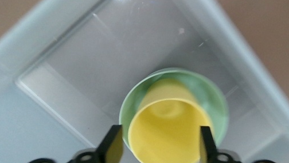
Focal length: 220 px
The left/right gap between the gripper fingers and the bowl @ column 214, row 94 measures 5.9 cm right.
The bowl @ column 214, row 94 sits 27.9 cm from the camera.
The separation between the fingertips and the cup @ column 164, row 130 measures 9.8 cm.
